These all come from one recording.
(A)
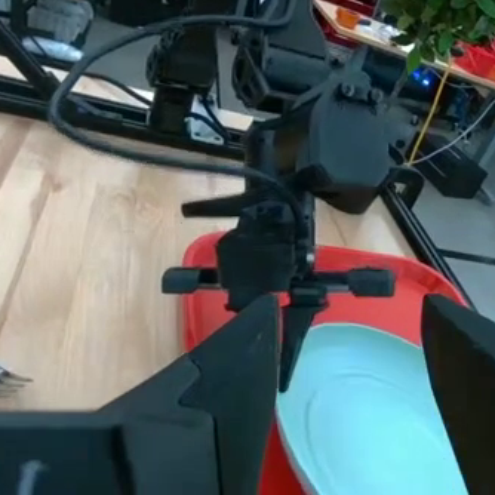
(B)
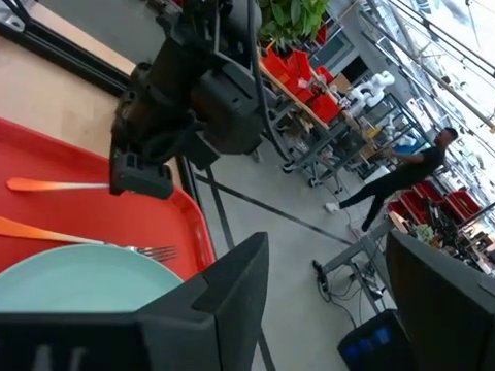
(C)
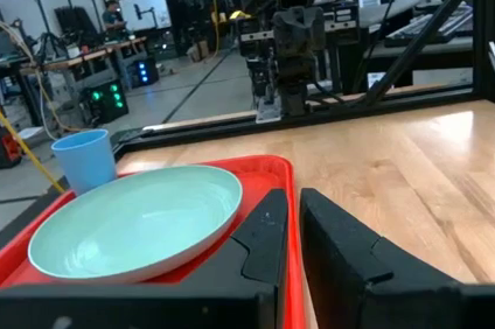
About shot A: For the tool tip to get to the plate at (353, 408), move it 0.033 m right, 0.239 m down and 0.244 m forward.
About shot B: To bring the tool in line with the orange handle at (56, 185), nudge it left.
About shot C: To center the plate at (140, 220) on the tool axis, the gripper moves 0.165 m left and 0.204 m down.
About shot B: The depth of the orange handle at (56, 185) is 0.396 m.
